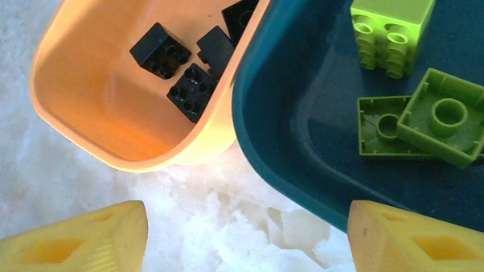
Query: In the camera image, with column numbers increasing leftward, does the lime green lego seen at column 391, row 10 have a larger or smaller column number than the gripper?
Result: smaller
Query: As seen from the camera, a string stretched from the lime green lego seen at column 391, row 10 to the gripper would run in which direction, left or right?
Result: left
